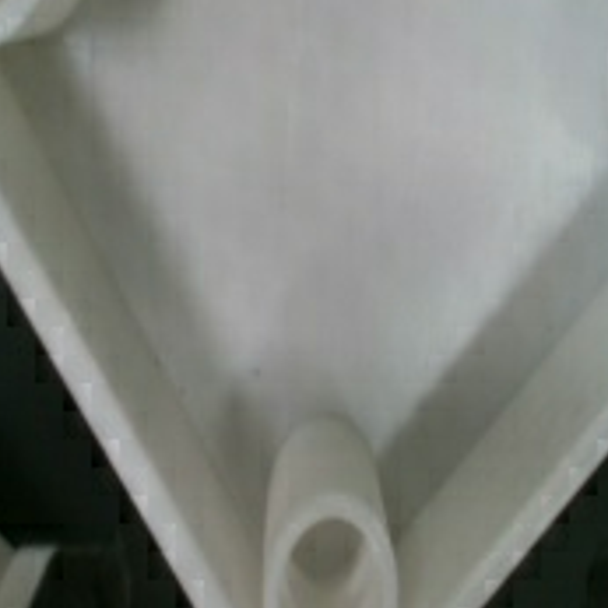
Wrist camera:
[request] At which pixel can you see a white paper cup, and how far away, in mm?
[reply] White paper cup not found.
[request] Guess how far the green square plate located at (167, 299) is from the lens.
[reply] Can't see any green square plate.
[request] At which pixel can you see a round socket, and how far away, in mm?
[reply] (332, 557), 165 mm
